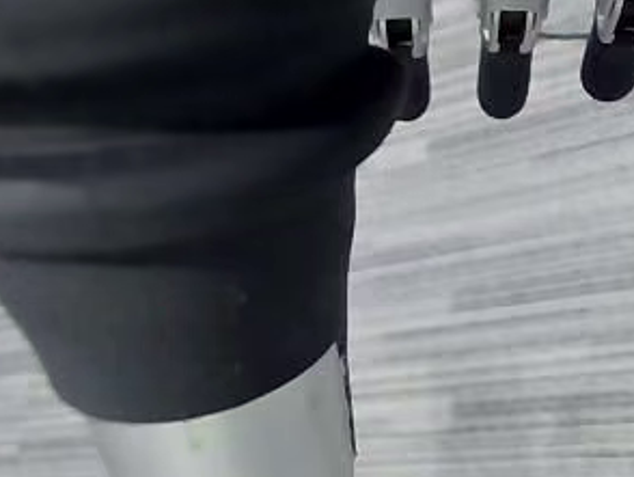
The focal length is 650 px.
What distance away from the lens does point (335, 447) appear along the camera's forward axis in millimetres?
73

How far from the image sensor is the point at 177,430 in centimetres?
6.5

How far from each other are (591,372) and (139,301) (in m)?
0.600

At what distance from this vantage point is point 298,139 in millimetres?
57

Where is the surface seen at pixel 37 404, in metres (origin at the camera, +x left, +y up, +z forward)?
(0.378, -0.229, 0.979)

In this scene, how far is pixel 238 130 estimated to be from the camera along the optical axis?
0.183 feet

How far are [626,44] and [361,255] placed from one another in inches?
24.82

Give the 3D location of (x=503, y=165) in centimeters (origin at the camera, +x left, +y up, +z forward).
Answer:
(-21.2, 8.4, 71.8)

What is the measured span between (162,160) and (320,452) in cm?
3.5

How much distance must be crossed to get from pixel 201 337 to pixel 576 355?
1.971 feet

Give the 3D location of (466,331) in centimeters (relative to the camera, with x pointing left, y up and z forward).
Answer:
(-15.7, -9.7, 66.9)

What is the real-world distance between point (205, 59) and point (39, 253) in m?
0.022

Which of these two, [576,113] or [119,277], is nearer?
[119,277]

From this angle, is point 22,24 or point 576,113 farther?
point 576,113

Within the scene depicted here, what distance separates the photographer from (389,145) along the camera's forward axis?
82.3cm

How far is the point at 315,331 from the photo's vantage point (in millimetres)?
69

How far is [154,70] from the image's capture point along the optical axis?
0.051m

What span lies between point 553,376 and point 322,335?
58.9cm

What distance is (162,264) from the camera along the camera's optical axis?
0.058 metres

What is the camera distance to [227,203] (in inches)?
2.21
